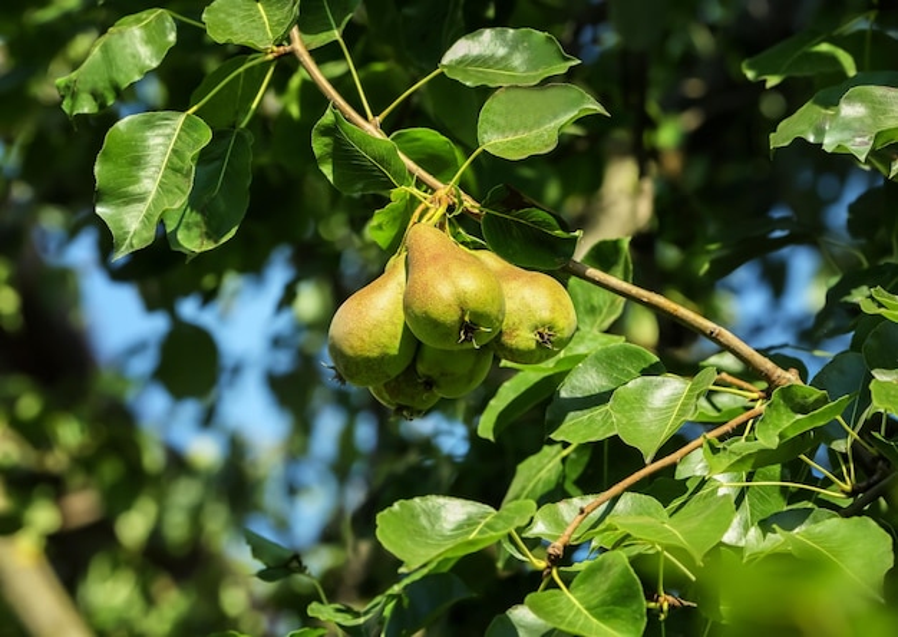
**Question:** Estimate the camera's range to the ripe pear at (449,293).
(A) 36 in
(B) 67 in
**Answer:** A

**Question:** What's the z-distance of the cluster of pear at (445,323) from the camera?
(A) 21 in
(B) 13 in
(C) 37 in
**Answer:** C

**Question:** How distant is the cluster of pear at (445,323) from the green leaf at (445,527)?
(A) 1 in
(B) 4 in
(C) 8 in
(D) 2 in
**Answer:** B

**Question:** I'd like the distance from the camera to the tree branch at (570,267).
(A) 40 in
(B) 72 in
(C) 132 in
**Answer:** A

